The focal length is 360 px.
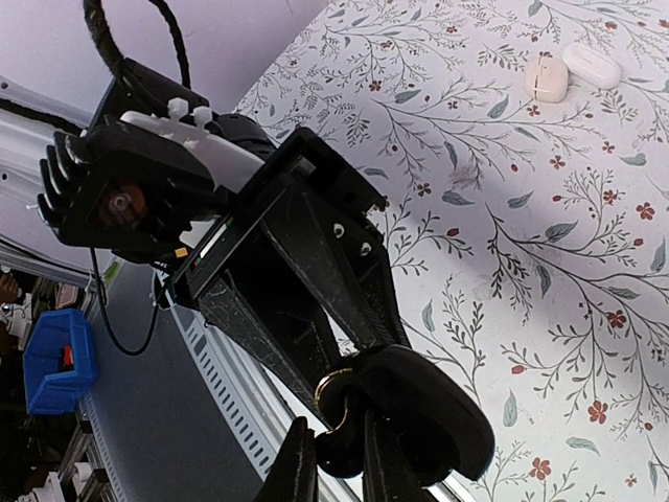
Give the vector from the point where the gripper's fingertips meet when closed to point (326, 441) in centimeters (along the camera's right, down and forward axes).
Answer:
(-0.4, -0.6, -1.6)

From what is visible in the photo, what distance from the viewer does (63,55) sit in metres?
0.379

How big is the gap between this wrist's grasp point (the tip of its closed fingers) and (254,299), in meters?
0.063

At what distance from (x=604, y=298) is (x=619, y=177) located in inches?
4.28

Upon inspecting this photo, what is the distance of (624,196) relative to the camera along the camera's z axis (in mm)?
234

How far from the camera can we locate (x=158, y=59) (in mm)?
484

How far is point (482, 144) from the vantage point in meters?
0.317

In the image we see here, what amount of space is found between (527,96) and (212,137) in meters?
0.319

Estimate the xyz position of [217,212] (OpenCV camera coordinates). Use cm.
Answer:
(-5.1, -1.5, 14.8)

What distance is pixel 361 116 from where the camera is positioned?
15.95 inches

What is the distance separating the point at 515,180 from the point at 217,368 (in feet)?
1.269

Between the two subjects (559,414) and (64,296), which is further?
(64,296)

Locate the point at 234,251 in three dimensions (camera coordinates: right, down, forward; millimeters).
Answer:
(-40, 1, 136)

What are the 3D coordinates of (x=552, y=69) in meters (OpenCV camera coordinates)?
(0.211, -0.174, 0.273)

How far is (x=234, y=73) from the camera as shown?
585mm

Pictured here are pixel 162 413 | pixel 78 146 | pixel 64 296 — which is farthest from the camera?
pixel 64 296

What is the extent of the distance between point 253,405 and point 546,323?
0.305 meters

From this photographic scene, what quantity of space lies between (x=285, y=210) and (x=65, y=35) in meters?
0.549

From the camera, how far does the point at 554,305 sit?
0.807 feet

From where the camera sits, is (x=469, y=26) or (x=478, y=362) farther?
(x=469, y=26)

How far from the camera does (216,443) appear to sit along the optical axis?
14.62 inches

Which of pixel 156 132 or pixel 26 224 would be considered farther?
pixel 26 224

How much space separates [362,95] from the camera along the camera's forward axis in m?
0.415

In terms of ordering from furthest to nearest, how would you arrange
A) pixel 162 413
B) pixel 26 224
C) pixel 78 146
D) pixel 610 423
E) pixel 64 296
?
pixel 64 296
pixel 26 224
pixel 162 413
pixel 610 423
pixel 78 146

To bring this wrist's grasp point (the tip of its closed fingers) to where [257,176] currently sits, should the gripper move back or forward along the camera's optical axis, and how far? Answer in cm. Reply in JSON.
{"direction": "forward", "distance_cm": 5.3}

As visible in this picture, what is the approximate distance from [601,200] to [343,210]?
24.0cm

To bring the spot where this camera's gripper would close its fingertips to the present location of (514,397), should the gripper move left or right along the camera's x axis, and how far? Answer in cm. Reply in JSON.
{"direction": "right", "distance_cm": 14.1}
